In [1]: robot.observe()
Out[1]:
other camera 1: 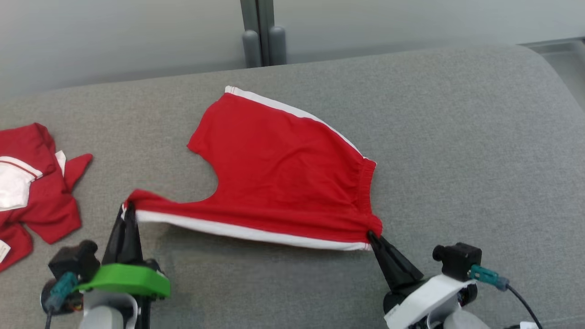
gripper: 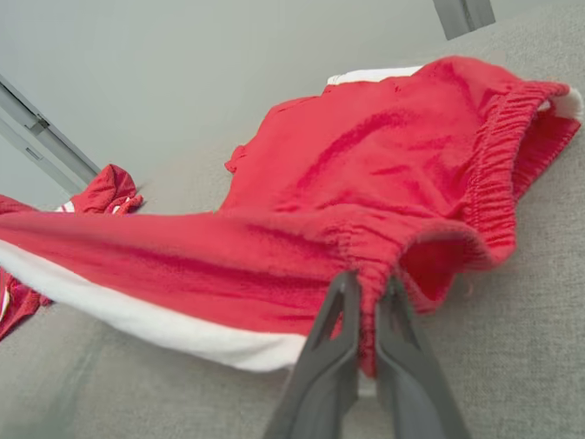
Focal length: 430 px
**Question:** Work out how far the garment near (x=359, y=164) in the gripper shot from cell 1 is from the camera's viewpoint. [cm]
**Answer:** 22.8 centimeters

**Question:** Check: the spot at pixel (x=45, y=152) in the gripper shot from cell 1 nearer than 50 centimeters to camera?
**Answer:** no

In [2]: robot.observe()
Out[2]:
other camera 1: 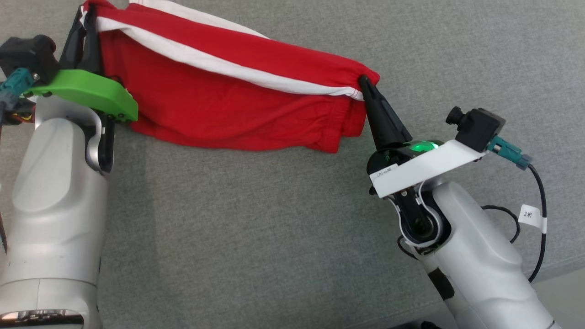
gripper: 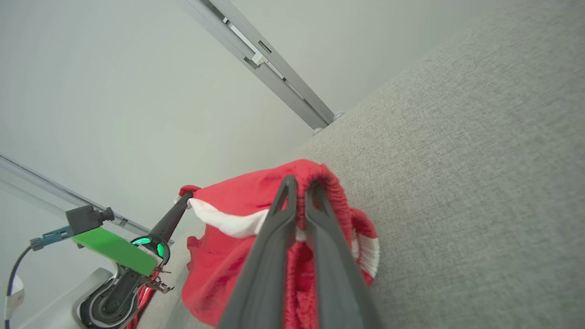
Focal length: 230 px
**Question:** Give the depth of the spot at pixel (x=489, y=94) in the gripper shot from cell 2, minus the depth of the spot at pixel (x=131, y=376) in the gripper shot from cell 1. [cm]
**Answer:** -13.3 centimeters

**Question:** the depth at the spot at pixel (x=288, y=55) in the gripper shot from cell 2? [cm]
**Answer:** 52.6 centimeters

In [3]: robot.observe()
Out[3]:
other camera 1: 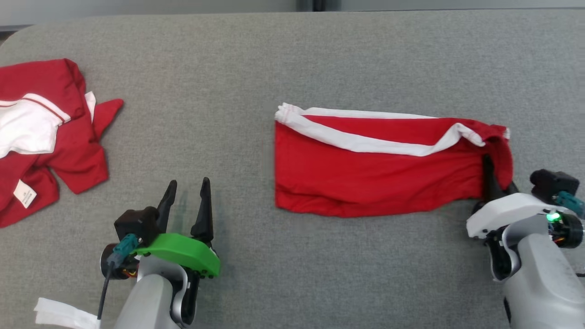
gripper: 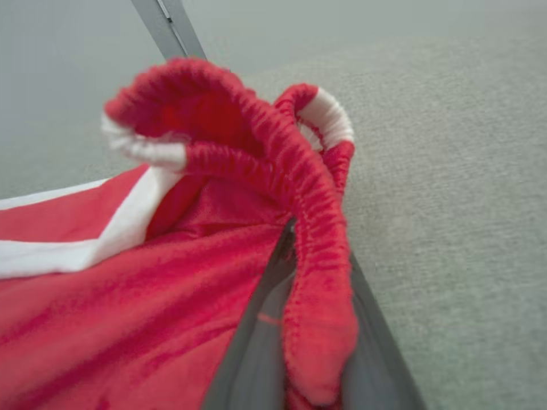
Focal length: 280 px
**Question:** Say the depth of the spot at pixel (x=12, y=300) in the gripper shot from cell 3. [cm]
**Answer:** 12.2 centimeters

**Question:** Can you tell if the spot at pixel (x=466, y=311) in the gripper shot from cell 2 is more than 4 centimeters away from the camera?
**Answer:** yes

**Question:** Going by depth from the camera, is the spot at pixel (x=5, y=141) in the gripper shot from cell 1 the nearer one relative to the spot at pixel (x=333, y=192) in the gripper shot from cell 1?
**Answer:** no

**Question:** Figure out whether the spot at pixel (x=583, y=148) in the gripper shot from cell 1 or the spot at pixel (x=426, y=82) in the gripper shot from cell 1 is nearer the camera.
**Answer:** the spot at pixel (x=583, y=148) in the gripper shot from cell 1

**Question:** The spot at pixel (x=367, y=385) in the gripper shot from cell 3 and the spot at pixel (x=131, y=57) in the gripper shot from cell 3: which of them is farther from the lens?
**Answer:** the spot at pixel (x=131, y=57) in the gripper shot from cell 3

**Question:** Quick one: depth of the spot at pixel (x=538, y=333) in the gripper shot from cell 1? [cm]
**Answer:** 13.7 centimeters

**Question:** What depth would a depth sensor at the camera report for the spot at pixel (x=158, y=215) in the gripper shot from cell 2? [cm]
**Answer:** 97.6 centimeters

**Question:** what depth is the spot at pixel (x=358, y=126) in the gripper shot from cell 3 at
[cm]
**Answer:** 16.2 centimeters

